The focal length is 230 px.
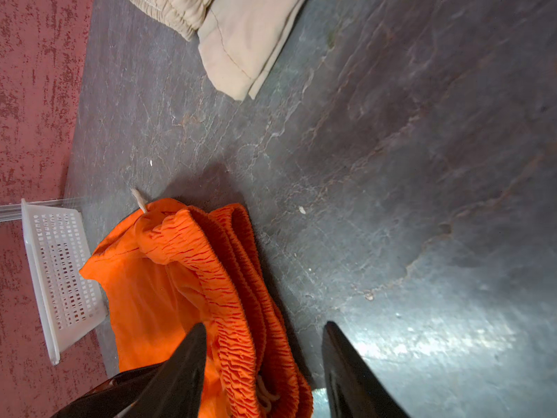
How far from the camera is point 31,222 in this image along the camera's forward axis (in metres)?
0.48

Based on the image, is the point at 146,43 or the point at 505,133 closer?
the point at 505,133

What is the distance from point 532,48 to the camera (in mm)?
94

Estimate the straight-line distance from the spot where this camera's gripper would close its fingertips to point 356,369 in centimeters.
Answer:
3.9

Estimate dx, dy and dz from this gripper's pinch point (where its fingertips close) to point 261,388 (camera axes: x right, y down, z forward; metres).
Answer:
(-0.004, 0.067, 0.068)

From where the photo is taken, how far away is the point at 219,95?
0.655 feet

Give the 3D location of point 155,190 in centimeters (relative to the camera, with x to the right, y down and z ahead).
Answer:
(-16.5, -2.3, 30.1)

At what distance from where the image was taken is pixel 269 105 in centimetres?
16.9

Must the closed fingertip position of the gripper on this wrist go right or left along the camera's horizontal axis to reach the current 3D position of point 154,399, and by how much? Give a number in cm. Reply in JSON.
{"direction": "left", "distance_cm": 2.3}

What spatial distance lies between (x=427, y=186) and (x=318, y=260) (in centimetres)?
7.7

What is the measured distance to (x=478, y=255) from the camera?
11.4cm

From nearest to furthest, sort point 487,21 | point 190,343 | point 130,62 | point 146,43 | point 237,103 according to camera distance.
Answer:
point 190,343 → point 487,21 → point 237,103 → point 146,43 → point 130,62

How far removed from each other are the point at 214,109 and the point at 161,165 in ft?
0.40

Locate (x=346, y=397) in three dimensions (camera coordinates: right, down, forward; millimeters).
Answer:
(20, 53, 74)

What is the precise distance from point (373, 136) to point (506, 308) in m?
0.09

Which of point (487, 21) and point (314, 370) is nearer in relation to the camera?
point (487, 21)

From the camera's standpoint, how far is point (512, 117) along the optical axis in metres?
0.10

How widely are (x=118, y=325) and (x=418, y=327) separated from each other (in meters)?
0.40

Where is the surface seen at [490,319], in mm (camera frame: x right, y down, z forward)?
(95, 47, 115)

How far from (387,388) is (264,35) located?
0.21m

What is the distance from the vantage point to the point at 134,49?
280 millimetres

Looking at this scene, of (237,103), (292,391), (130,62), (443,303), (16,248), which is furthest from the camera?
(16,248)

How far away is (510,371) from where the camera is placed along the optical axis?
0.374ft

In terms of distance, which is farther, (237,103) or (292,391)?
(237,103)

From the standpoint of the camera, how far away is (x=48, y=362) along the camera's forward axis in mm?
621

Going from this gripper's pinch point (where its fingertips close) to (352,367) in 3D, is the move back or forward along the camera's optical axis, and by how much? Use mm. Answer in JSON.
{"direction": "back", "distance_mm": 23}

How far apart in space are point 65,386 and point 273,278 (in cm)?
84.6
